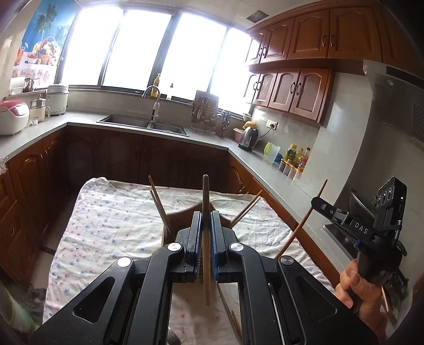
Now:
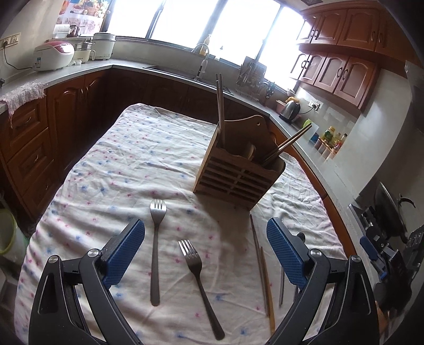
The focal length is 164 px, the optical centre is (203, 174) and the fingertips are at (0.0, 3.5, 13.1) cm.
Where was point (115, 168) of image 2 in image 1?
[85, 267]
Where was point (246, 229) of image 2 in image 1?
[215, 298]
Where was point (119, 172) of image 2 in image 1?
[90, 271]
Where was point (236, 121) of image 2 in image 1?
[179, 213]
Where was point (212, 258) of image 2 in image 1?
[188, 332]
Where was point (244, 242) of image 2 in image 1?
[215, 311]
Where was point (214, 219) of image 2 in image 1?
[183, 299]
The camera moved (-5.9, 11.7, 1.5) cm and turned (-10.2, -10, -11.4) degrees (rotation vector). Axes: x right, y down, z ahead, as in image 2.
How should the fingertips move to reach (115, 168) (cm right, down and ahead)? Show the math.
Match in image 1: (85, 267)
Lens distortion: too large to triangulate
Depth by eye ≈ 30.5 cm
Right of the camera ≈ -18.4 cm
Down from the camera ≈ -1.1 cm
From the fingertips = (right, down, depth) − fingertips = (-18.4, -1.1, 30.5) − (0.0, 3.5, 13.1) = (-18.4, -4.6, 17.4) cm
Between the fingers? no
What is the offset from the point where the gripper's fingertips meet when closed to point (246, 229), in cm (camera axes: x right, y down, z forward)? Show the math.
Match in image 1: (215, 298)
Lens distortion: too large to triangulate
Depth by eye ≈ 31.4 cm
Right of the camera ≈ 8.8 cm
Down from the camera ≈ 11.4 cm
From the fingertips = (right, down, depth) − fingertips = (8.8, 11.4, 31.4) − (0.0, 3.5, 13.1) = (8.8, 7.9, 18.3) cm
Between the fingers? no
